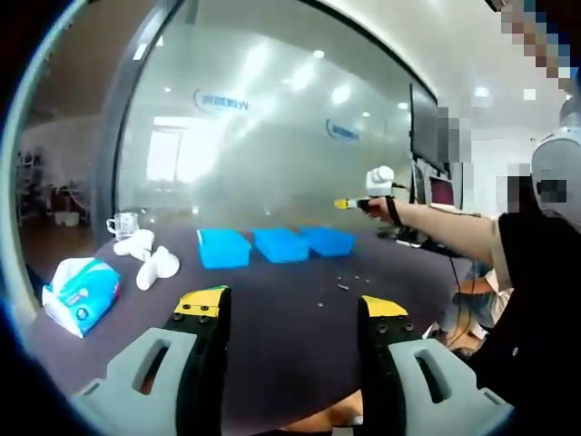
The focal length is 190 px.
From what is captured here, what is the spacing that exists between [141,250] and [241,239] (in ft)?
0.891

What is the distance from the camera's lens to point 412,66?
1280mm

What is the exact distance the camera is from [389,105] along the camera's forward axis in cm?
114.5

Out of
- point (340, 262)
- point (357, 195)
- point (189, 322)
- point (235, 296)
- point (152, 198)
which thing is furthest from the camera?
point (357, 195)

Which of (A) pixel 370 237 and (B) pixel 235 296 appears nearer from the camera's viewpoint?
(B) pixel 235 296

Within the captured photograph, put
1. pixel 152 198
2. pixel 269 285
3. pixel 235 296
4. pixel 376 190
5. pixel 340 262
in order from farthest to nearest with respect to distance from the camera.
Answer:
pixel 152 198, pixel 340 262, pixel 376 190, pixel 269 285, pixel 235 296

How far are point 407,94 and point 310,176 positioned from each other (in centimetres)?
130.8

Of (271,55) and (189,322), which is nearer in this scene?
(189,322)

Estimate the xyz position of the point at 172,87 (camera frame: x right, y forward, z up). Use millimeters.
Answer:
(-486, 525, 480)

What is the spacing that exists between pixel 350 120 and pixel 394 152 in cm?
47.7

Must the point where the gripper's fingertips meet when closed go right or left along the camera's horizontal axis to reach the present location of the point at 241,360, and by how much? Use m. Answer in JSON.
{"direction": "left", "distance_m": 0.058}

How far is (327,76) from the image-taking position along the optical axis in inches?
33.69

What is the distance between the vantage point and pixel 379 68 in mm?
1059

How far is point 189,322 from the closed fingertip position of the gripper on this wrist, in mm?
74

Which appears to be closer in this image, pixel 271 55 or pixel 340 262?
pixel 340 262

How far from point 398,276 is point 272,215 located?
57.3 centimetres

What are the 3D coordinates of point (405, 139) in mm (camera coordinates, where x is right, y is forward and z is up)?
(877, 1286, 563)

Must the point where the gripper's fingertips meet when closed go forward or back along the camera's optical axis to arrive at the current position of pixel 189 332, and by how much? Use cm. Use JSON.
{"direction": "back", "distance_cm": 6.5}

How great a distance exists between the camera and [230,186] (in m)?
0.725

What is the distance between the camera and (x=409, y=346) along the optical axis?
0.053 m

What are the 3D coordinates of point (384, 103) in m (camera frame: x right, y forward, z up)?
(0.631, 1.111, 0.758)

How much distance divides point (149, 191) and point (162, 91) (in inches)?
15.68

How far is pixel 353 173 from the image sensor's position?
3.397ft

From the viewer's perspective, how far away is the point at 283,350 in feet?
0.619

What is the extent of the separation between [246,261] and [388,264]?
0.393 m

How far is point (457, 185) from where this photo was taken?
2.680 metres

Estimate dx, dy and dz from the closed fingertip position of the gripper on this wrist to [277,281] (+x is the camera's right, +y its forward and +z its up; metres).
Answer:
(-0.035, 0.252, -0.096)
